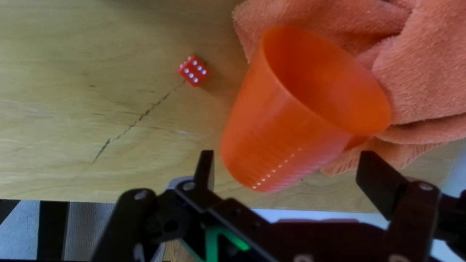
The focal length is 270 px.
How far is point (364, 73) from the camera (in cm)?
16.1
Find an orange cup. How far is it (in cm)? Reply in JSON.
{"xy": [276, 123], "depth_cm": 12.3}
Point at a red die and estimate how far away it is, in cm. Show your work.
Pixel: (194, 71)
Endpoints: (184, 61), (204, 81)
Apparent size = √((204 − 184)² + (81 − 61)²) = 28 px
True size ≈ 1.7 cm
Distance = focal length × true size / apparent size = 270 × 1.7 / 28 = 16.4 cm
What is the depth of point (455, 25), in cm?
12.5
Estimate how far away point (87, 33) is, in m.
0.162
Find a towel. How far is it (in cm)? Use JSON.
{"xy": [426, 69], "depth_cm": 13.7}
